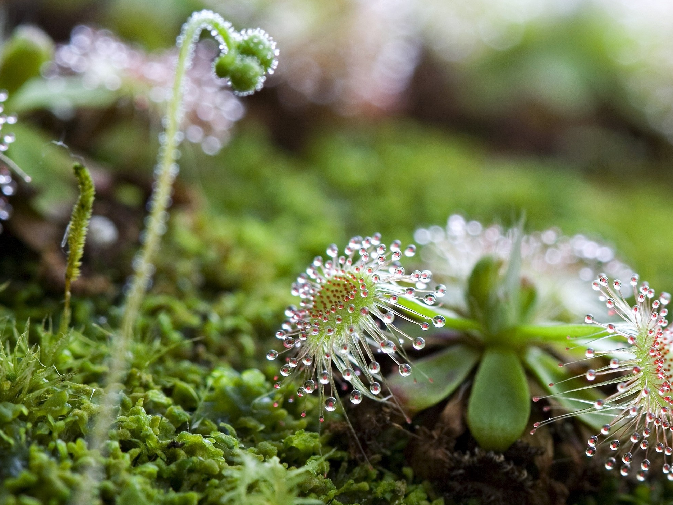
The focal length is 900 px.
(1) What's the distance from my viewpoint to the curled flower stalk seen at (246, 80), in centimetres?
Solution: approx. 6 centimetres
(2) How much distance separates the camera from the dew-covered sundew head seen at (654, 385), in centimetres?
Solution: approx. 6 centimetres
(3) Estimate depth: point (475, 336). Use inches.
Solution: approx. 3 inches
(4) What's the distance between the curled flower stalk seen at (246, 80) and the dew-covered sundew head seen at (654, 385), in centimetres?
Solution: approx. 4 centimetres
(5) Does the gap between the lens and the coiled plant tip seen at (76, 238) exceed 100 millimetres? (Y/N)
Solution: N
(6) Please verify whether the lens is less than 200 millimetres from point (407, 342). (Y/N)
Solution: Y
